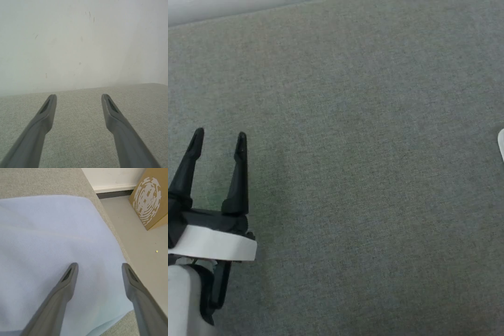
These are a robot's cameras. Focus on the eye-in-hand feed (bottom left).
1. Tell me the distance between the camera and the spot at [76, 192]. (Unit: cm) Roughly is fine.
21
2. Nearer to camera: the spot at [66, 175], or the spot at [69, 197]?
spot at [69, 197]
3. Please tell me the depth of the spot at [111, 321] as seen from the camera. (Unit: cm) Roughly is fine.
12
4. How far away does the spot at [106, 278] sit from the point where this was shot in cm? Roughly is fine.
14
